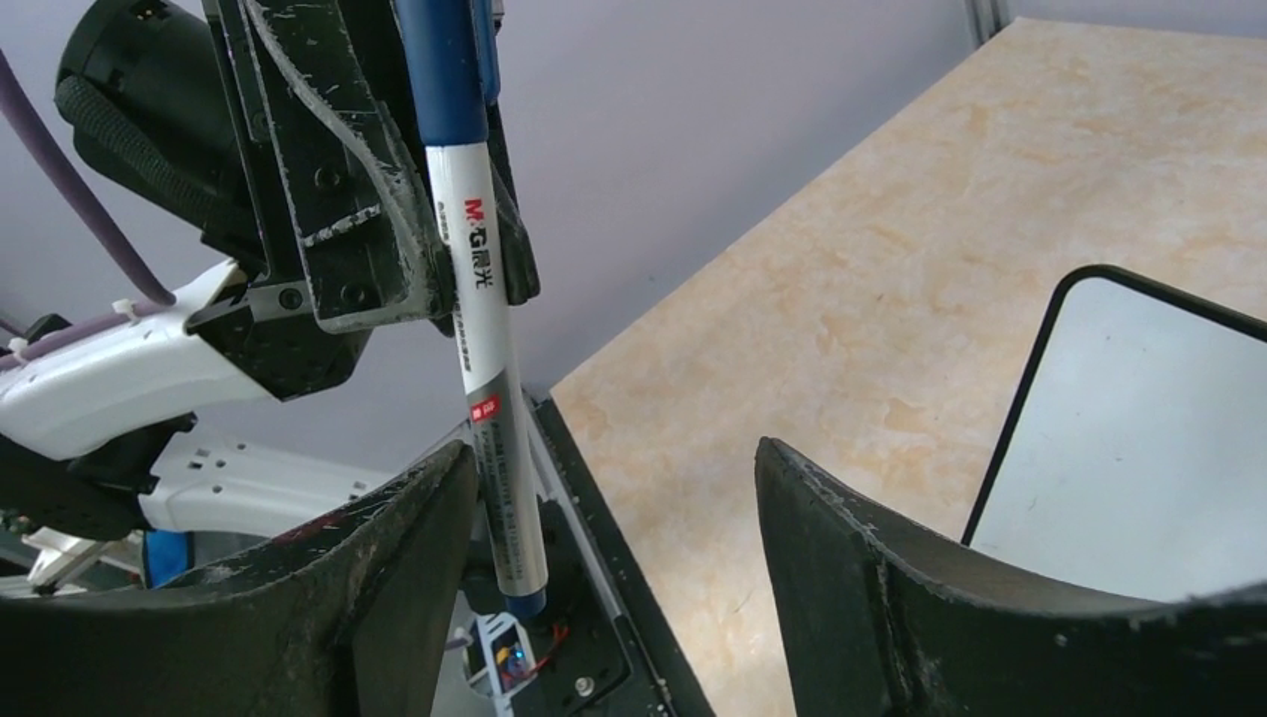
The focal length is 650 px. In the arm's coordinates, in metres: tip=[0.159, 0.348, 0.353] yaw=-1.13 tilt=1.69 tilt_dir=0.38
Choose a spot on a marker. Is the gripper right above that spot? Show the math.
Marker: at (445, 29)
Where the gripper would land: (616, 452)
Offset right in the image ~ 0.021 m, ignoring height (the point only appears left of the landing spot because of the viewpoint)
Offset up in the image ~ 0.005 m
Image right, in the arm's axes = (cos(yaw), sin(yaw)) = (cos(-1.13), sin(-1.13)) = (0.427, -0.904)
Image up, in the arm's axes = (-sin(yaw), cos(yaw)) = (0.904, 0.427)
Move = offset right * image right + offset up * image up = 0.021 * (0.427, -0.904) + 0.005 * (0.904, 0.427) = (0.013, -0.017) m
Target = tip + move = (0.159, 0.348) + (0.013, -0.017) = (0.172, 0.331) m
Distance to move = sqrt(0.013**2 + (-0.017)**2) = 0.021 m
Lined up (within 0.02 m)? 0.021 >= 0.02, so no
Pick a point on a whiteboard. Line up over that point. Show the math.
Whiteboard: at (1124, 492)
Where the gripper would land: (616, 452)
Offset right in the image ~ 0.139 m
Offset up in the image ~ 0.075 m, ignoring height (the point only appears below the landing spot because of the viewpoint)
Image right, in the arm's axes = (cos(yaw), sin(yaw)) = (cos(-1.13), sin(-1.13)) = (0.427, -0.904)
Image up, in the arm's axes = (-sin(yaw), cos(yaw)) = (0.904, 0.427)
Move = offset right * image right + offset up * image up = 0.139 * (0.427, -0.904) + 0.075 * (0.904, 0.427) = (0.127, -0.094) m
Target = tip + move = (0.159, 0.348) + (0.127, -0.094) = (0.286, 0.254) m
Distance to move = sqrt(0.127**2 + (-0.094)**2) = 0.158 m
Lined up before moving (within 0.02 m)? 0.158 >= 0.02, so no
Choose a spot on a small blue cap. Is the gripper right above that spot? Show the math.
Small blue cap: at (525, 605)
Where the gripper would land: (616, 452)
Offset right in the image ~ -0.026 m
Offset up in the image ~ -0.027 m
Image right, in the arm's axes = (cos(yaw), sin(yaw)) = (cos(-1.13), sin(-1.13)) = (0.427, -0.904)
Image up, in the arm's axes = (-sin(yaw), cos(yaw)) = (0.904, 0.427)
Move = offset right * image right + offset up * image up = -0.026 * (0.427, -0.904) + (-0.027) * (0.904, 0.427) = (-0.036, 0.012) m
Target = tip + move = (0.159, 0.348) + (-0.036, 0.012) = (0.123, 0.360) m
Distance to move = sqrt((-0.036)**2 + 0.012**2) = 0.038 m
Lined up (within 0.02 m)? 0.038 >= 0.02, so no
